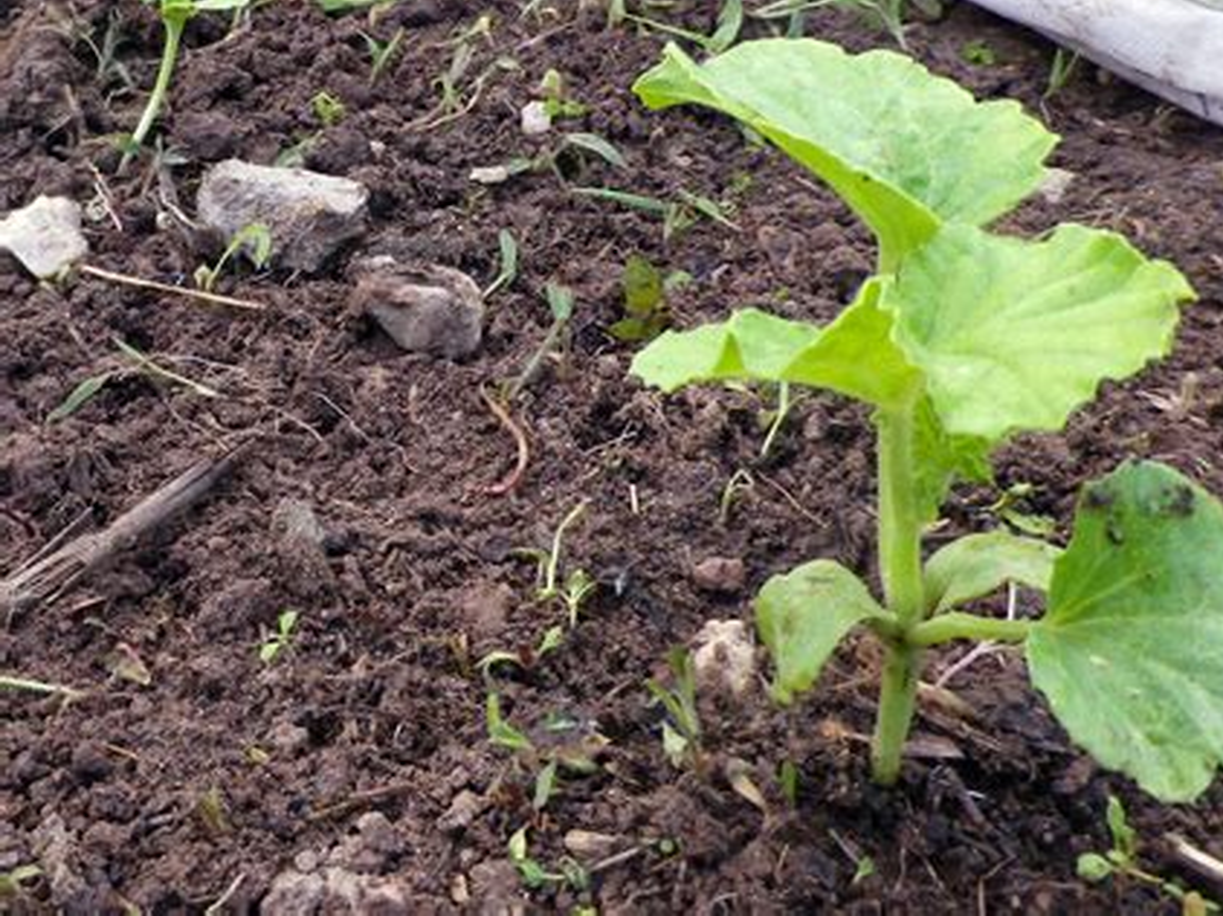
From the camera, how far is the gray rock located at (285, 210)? 0.852 meters
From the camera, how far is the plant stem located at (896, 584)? 0.621 meters
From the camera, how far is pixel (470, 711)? 0.691 meters
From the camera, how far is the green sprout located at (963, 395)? 0.545 meters
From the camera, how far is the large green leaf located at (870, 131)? 0.624 meters
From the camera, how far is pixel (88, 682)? 0.710 meters
